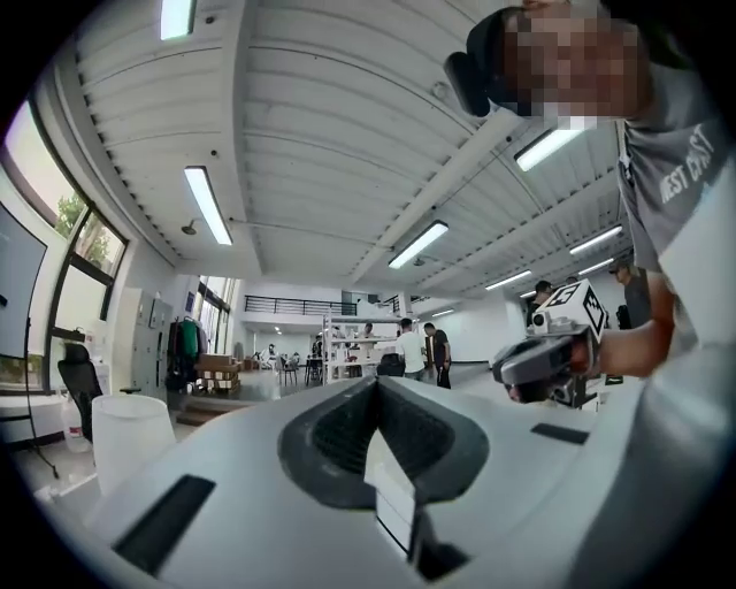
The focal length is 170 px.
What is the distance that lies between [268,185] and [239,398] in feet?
12.13

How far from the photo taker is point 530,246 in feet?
9.47

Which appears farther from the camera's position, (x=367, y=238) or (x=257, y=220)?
(x=367, y=238)

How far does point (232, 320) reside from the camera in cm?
571.7

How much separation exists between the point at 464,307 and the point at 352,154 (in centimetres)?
565.8

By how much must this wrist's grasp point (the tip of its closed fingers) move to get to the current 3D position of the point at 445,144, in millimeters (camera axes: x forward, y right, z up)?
(1132, 669, 1427)

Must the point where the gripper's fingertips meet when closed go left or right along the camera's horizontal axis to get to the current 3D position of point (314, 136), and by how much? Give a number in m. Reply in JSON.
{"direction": "left", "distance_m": 0.499}

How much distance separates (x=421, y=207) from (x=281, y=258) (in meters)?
2.60

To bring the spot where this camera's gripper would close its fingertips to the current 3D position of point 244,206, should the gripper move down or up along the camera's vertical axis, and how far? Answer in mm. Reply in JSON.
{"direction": "up", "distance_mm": 1019}

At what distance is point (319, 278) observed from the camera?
3761 millimetres

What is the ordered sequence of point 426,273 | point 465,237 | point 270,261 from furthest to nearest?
point 426,273 → point 270,261 → point 465,237

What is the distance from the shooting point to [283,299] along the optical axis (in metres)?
5.68

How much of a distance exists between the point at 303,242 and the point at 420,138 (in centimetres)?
216.1

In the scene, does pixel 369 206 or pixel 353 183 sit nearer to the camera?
pixel 353 183

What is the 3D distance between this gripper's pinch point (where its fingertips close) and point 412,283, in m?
4.61

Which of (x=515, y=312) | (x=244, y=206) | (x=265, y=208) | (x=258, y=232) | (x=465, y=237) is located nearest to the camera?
(x=244, y=206)

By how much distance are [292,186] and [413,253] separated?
181.4 cm

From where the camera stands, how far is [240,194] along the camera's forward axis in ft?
4.55

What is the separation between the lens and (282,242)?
2565 millimetres

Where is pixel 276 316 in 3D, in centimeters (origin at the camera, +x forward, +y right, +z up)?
(553.6, -329.5, -82.8)

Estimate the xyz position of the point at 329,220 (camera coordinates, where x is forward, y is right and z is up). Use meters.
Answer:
(2.231, -0.580, 0.992)

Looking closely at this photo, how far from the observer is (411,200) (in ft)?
6.44

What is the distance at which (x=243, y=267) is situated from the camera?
2986 mm

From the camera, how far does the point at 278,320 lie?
552.4 centimetres

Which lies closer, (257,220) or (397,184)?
(397,184)

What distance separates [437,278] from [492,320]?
2724mm

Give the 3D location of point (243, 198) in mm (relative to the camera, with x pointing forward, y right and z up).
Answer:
(1467, -1371, 1009)
